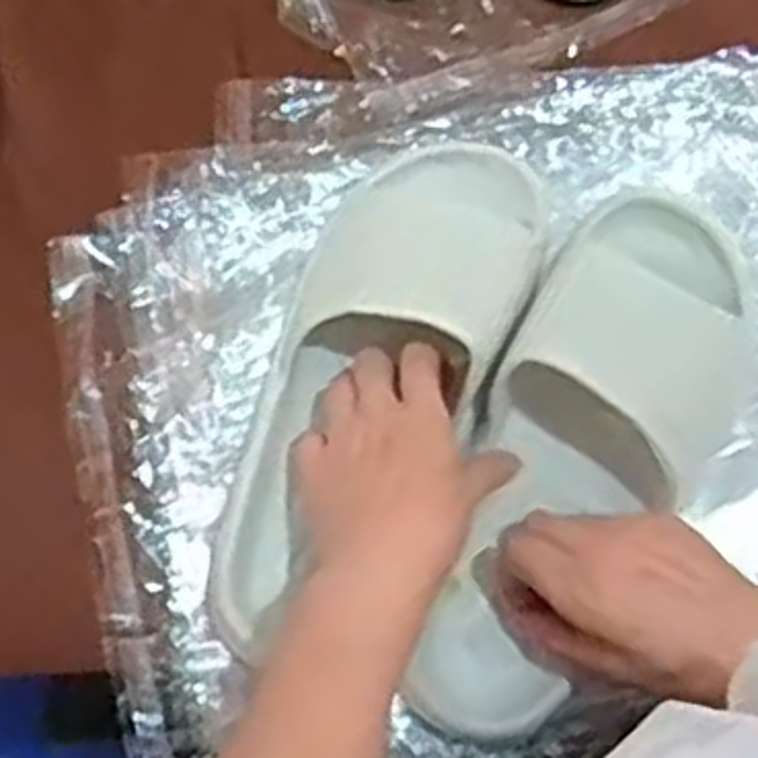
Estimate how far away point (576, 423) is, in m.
0.550
